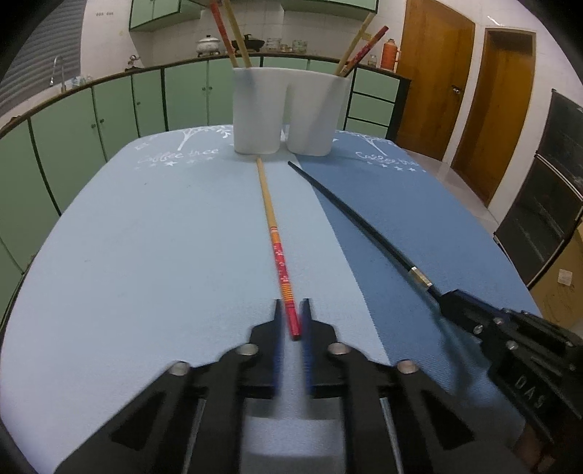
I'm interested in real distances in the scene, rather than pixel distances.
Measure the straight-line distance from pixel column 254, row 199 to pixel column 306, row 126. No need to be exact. 143 mm
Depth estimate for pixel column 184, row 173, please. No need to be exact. 235 mm
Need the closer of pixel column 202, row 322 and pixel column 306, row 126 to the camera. pixel column 202, row 322
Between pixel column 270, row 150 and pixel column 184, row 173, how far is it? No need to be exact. 121 mm
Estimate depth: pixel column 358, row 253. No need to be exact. 169 mm
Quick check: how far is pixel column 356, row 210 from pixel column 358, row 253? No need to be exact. 60 mm
